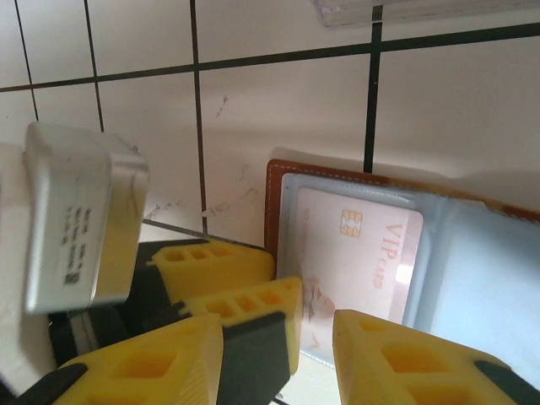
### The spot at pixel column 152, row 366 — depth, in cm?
7.2 centimetres

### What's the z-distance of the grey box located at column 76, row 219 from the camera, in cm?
7.8 centimetres

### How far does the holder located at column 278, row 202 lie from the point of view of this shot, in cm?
17.4 centimetres

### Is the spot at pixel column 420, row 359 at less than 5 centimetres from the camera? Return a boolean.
False

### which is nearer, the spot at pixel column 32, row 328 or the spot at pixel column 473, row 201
The spot at pixel column 32, row 328

